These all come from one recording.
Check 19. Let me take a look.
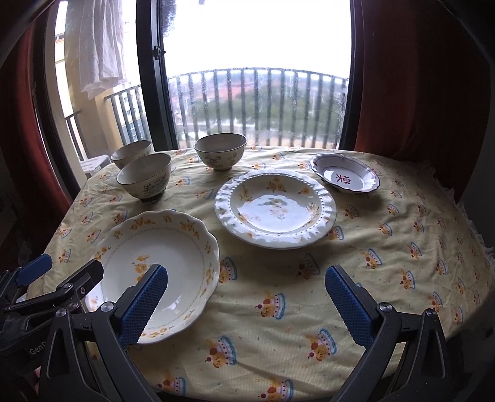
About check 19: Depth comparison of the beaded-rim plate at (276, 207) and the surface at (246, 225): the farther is the beaded-rim plate at (276, 207).
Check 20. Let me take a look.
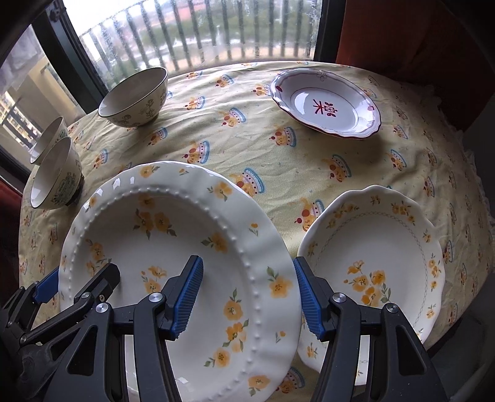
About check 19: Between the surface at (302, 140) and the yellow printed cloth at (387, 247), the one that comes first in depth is the yellow printed cloth at (387, 247).
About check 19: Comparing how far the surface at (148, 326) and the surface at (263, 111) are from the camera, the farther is the surface at (263, 111).
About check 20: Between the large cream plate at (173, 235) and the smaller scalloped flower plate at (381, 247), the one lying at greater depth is the smaller scalloped flower plate.
